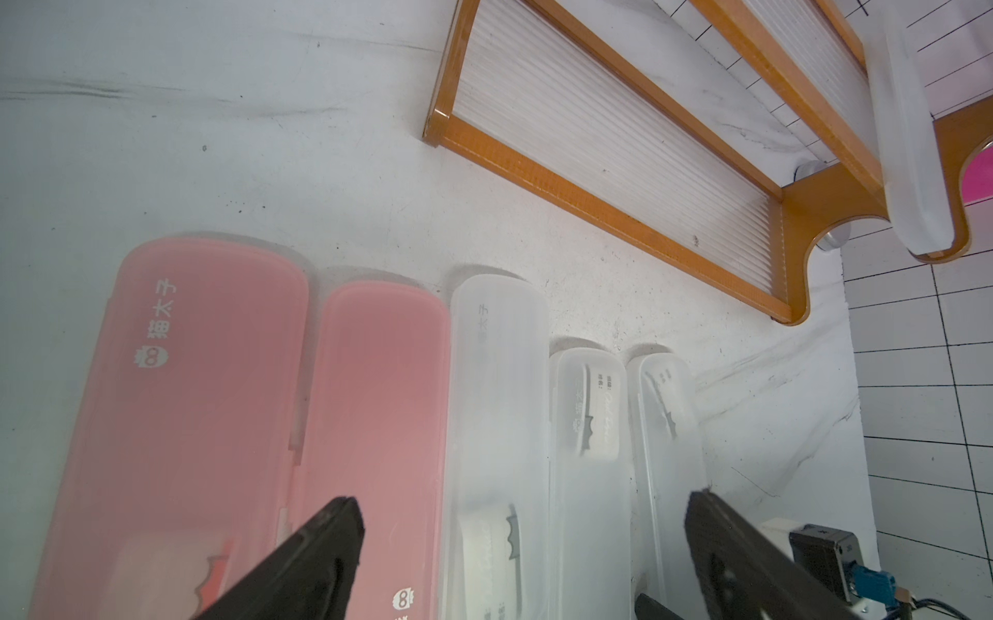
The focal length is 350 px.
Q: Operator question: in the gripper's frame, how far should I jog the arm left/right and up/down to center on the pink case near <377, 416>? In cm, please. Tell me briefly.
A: Shift 7.6 centimetres to the left and 5.2 centimetres down.
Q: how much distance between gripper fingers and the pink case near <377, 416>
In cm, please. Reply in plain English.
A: Distance from the fingertips to the pink case near <377, 416>: 12.9 centimetres.
